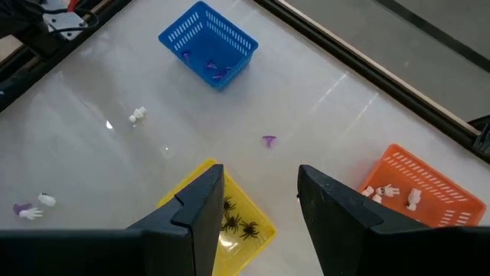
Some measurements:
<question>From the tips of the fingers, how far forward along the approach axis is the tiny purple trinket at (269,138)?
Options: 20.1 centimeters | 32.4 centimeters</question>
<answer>32.4 centimeters</answer>
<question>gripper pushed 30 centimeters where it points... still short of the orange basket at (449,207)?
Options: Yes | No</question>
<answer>No</answer>
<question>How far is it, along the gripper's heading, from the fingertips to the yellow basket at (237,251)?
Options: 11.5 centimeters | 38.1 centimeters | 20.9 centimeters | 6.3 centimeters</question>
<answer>20.9 centimeters</answer>
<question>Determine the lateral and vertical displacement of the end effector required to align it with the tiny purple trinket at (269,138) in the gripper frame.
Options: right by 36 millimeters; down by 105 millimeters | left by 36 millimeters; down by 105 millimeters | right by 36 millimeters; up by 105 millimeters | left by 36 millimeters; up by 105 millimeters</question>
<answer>right by 36 millimeters; down by 105 millimeters</answer>
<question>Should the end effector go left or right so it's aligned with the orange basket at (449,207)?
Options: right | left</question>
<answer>right</answer>
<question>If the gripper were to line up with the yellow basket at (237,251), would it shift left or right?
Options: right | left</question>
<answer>left</answer>
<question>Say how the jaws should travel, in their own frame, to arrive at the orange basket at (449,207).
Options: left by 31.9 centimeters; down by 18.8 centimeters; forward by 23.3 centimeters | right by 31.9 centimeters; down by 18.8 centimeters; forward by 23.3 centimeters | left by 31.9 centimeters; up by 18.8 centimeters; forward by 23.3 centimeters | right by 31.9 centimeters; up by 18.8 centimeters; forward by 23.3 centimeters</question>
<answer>right by 31.9 centimeters; down by 18.8 centimeters; forward by 23.3 centimeters</answer>
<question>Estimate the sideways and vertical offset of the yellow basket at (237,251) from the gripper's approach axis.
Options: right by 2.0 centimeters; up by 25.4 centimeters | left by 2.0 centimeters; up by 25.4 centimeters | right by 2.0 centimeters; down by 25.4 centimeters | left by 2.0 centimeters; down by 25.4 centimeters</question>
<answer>left by 2.0 centimeters; down by 25.4 centimeters</answer>
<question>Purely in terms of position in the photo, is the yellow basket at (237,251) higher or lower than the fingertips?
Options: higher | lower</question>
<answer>lower</answer>
